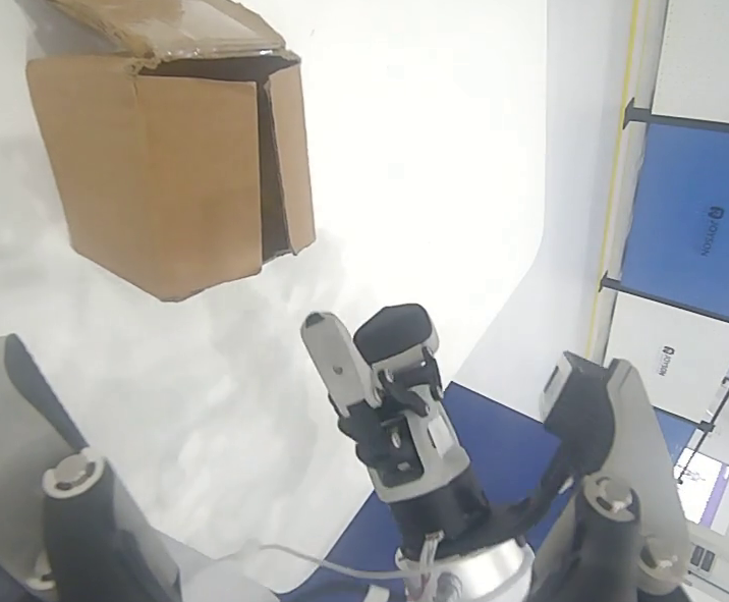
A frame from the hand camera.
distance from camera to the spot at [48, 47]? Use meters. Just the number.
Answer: 0.20
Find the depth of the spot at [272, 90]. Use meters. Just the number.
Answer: 0.18
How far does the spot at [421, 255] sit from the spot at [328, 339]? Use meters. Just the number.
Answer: 0.26
